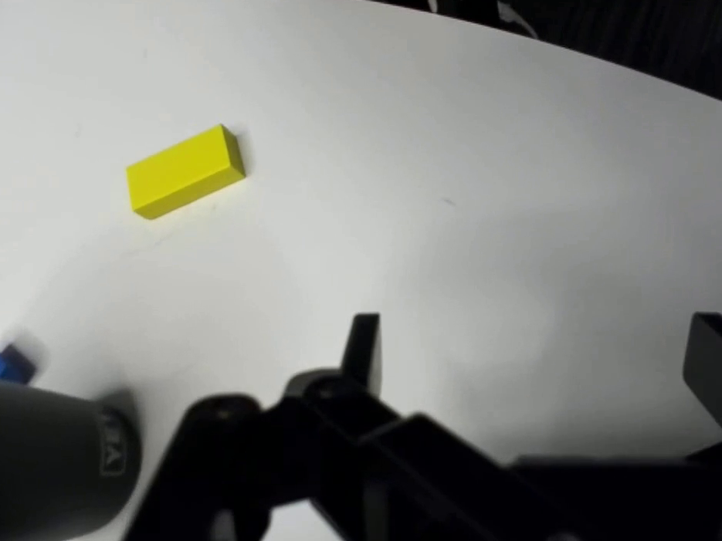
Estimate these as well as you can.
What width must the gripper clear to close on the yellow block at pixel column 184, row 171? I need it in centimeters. 3.1 centimetres.
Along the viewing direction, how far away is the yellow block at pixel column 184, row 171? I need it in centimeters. 29.3 centimetres.
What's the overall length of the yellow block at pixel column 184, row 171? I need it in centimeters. 6.3 centimetres.
